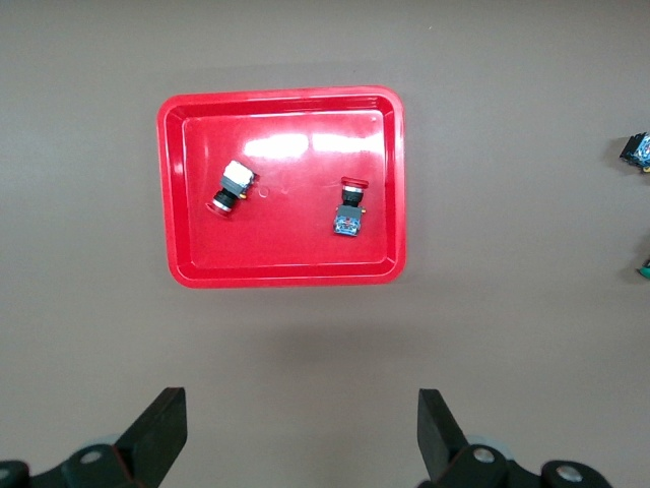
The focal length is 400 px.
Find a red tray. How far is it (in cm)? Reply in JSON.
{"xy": [306, 137], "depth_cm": 55.0}
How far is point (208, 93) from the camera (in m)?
0.55
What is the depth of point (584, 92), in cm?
53.0
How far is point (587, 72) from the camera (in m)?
0.53
